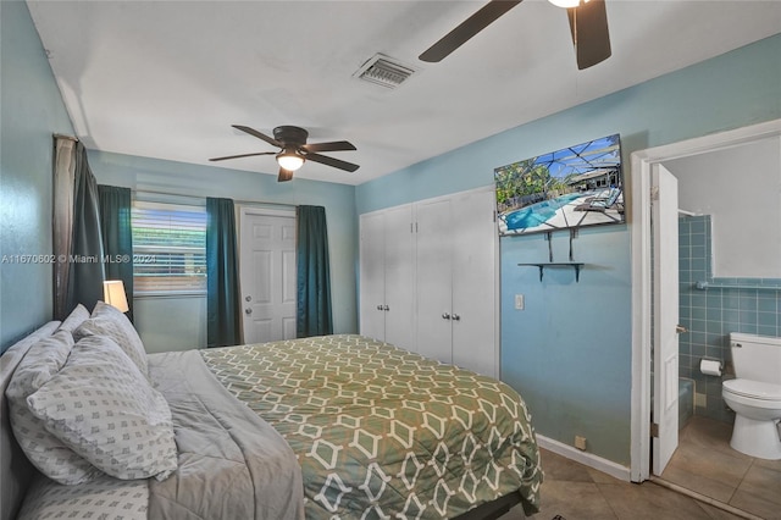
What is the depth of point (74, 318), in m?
1.966
